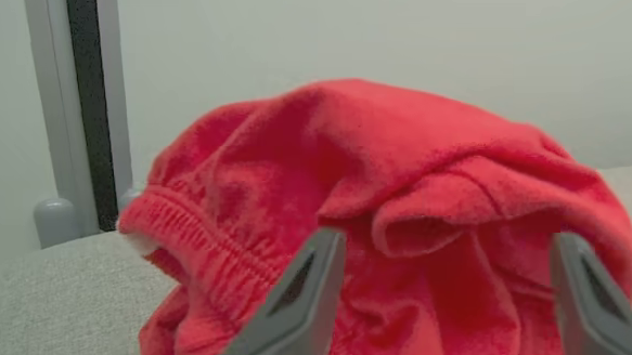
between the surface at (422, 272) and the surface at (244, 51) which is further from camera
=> The surface at (244, 51).
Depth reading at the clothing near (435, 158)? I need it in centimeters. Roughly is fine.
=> 12 cm.
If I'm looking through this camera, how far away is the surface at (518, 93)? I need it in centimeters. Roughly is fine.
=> 84 cm.
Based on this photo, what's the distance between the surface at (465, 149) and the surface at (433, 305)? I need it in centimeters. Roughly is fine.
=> 4 cm.
